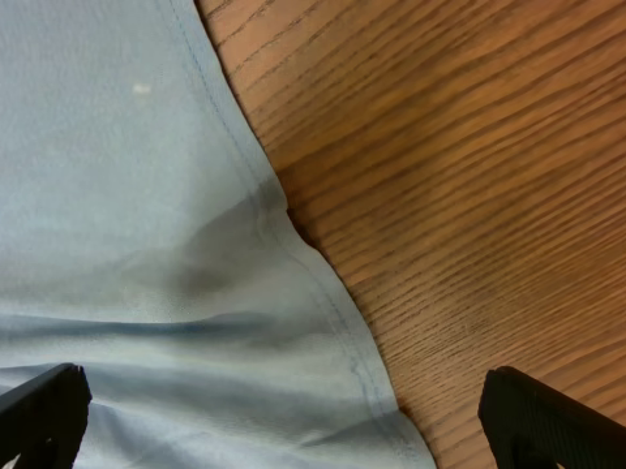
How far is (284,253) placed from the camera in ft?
0.665

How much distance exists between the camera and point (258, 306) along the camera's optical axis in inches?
8.31

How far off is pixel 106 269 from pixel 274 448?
13.6 cm

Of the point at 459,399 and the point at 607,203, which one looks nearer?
the point at 607,203

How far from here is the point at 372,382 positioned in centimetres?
22.7

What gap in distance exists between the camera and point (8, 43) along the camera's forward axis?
16.9 centimetres

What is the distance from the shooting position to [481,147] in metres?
0.191

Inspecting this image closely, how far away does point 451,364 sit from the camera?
22.5 centimetres

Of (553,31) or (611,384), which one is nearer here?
(553,31)

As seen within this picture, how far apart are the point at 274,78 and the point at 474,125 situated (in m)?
0.089

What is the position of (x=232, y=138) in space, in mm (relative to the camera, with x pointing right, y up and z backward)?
(-36, 42, -185)

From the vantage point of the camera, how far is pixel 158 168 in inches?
7.40

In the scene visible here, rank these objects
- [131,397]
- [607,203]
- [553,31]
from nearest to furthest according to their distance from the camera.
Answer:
[553,31] → [607,203] → [131,397]

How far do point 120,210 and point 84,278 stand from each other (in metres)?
0.042

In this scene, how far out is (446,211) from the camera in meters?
0.200

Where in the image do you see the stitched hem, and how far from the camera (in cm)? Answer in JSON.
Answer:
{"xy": [320, 300], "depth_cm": 21.1}

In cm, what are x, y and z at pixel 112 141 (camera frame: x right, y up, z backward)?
(-9.0, 4.2, -18.3)

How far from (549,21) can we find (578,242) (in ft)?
0.327
